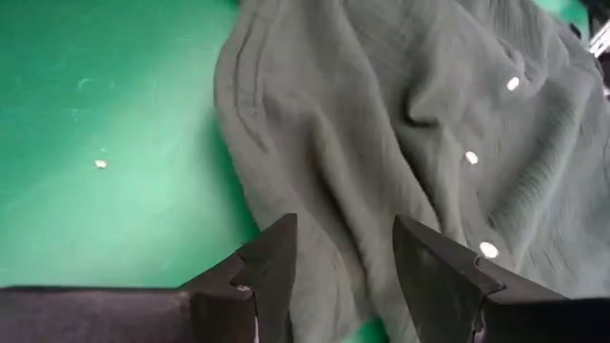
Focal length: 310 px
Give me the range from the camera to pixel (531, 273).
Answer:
Roughly 25.7 centimeters.
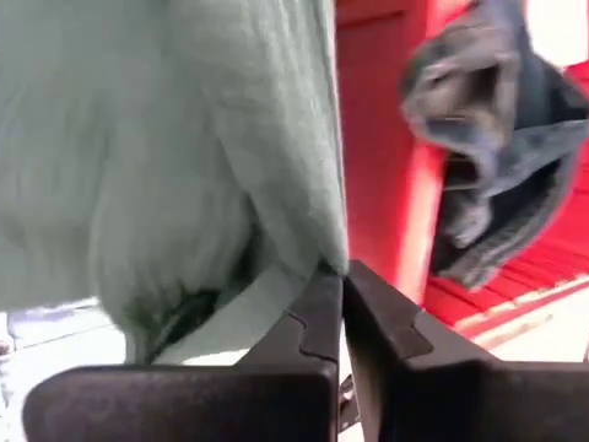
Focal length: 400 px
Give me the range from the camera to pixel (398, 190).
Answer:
Roughly 17.6 centimeters.
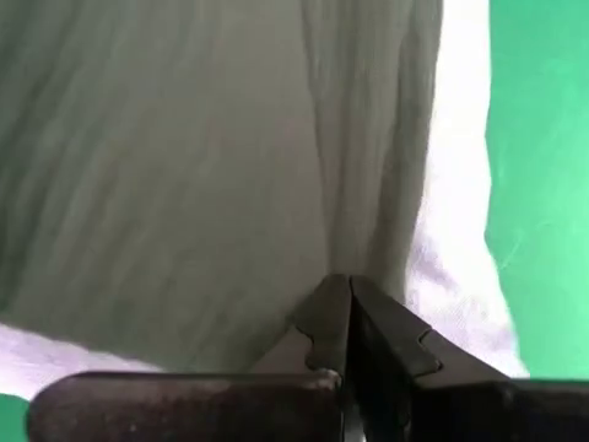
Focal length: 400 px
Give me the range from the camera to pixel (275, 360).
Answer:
Roughly 6.2 centimeters.
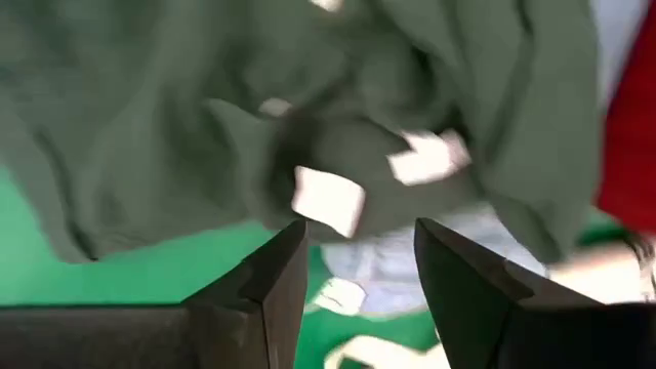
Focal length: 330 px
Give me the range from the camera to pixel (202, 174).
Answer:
Roughly 25.2 centimeters.
